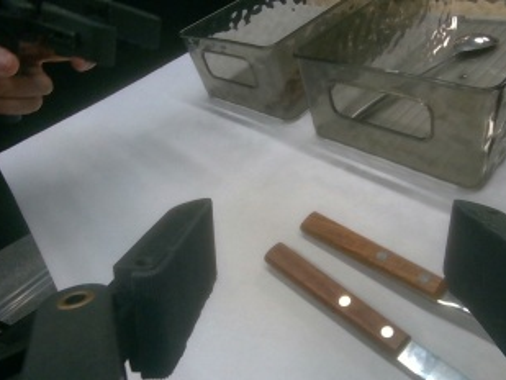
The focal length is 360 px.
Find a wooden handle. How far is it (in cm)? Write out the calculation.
Pixel: (354, 244)
Edges: (305, 219), (442, 291)
Apparent size = √((442 - 305)² + (291 - 219)²) = 155 px
Physical size ≈ 9.5 cm
Depth = focal length × physical size / apparent size = 360 × 9.5 / 155 = 22.1 cm
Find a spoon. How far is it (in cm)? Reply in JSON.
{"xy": [472, 45], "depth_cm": 35.3}
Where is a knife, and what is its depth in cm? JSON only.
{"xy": [434, 372], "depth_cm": 16.5}
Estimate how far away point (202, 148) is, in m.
0.35
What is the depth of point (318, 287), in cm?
20.1
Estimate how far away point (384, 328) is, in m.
0.18
